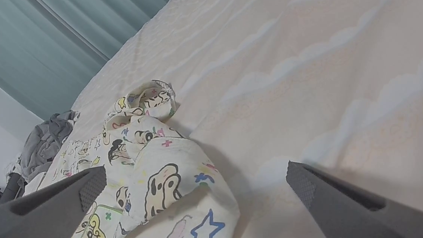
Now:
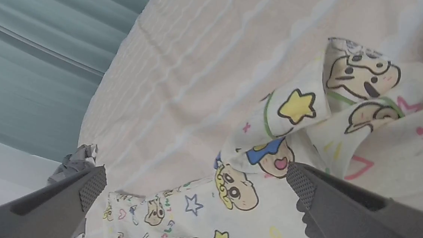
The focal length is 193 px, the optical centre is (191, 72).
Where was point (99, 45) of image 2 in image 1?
[112, 34]
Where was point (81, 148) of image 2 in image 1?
[68, 111]
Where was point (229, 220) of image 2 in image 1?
[102, 151]
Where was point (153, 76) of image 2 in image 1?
[124, 74]
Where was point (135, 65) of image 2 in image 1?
[122, 62]
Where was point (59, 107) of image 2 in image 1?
[64, 76]
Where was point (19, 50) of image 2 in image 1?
[44, 19]
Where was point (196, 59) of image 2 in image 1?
[140, 72]
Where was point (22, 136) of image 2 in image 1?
[25, 91]
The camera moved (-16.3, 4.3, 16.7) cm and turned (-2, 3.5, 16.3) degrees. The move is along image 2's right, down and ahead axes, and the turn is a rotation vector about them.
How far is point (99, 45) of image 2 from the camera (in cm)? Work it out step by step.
Same point in image 1: (112, 34)
Lens distortion: too large to triangulate
Depth ≈ 136.0 cm
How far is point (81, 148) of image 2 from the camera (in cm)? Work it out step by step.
Same point in image 1: (68, 111)
Lens distortion: too large to triangulate
Depth ≈ 66.2 cm
